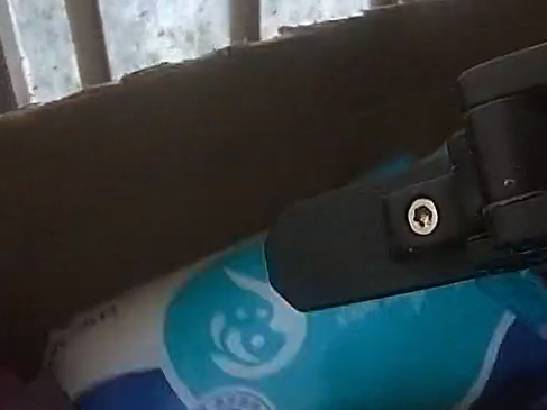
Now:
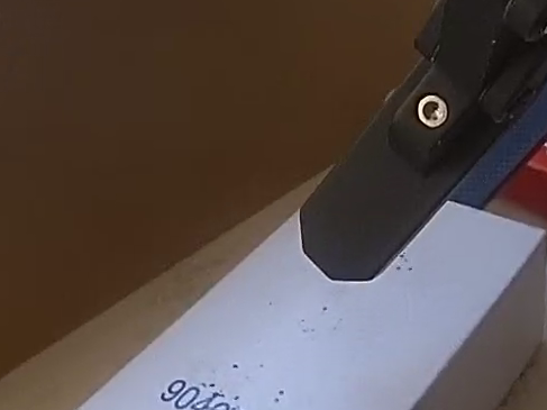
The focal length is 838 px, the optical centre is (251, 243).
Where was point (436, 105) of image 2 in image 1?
on the gripper
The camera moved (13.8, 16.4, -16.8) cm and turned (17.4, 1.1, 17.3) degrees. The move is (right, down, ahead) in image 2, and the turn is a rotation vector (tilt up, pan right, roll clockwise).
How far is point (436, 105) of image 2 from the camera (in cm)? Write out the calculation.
Match in image 1: it moves with the camera, so can't triangulate
Estimated depth ≈ 11.5 cm
